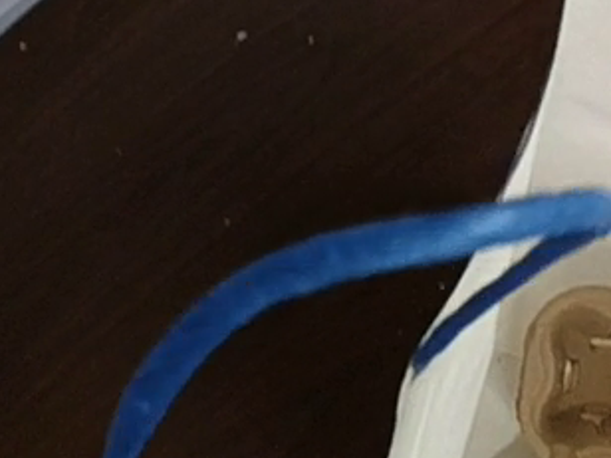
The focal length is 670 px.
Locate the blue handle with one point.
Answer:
(314, 276)

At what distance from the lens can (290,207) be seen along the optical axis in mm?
450

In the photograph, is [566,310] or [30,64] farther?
[30,64]

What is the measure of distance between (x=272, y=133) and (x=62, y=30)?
0.752 feet

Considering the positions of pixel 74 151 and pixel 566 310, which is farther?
pixel 74 151

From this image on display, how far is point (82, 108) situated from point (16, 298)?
0.159 m

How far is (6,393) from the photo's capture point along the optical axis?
1.588 ft

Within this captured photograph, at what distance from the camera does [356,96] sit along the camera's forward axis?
0.454 m

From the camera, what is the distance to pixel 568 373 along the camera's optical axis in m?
0.376

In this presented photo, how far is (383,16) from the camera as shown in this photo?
0.461 meters

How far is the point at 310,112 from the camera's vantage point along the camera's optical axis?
1.510ft

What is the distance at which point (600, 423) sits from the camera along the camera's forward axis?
1.190 feet

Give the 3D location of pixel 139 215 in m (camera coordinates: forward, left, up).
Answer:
(0.480, 0.121, 0.010)

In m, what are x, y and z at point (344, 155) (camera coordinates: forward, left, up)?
(0.447, -0.026, 0.049)

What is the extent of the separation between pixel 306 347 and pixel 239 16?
25.2 cm

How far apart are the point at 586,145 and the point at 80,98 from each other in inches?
15.99

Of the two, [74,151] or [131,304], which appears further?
[74,151]

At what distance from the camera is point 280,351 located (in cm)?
43.2
